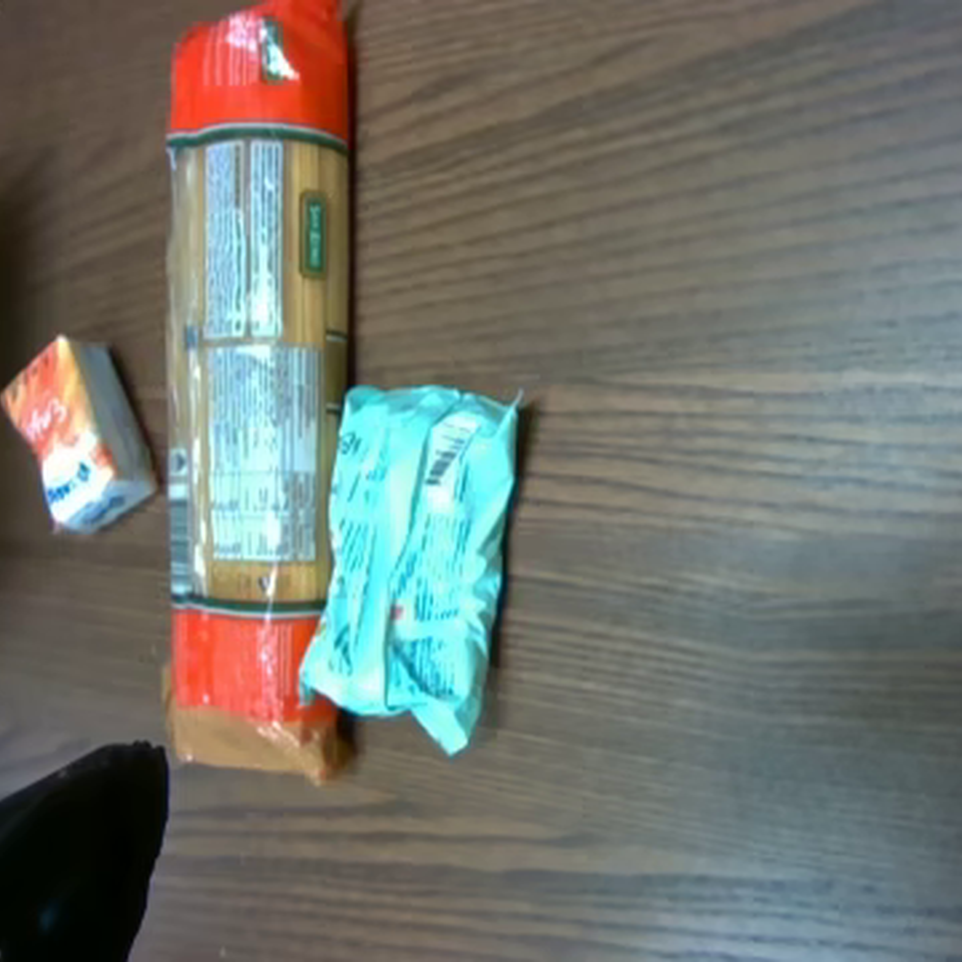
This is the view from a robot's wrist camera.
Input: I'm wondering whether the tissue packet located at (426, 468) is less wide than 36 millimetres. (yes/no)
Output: No.
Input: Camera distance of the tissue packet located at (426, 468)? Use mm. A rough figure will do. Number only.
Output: 309
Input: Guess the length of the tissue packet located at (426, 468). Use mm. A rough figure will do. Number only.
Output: 119
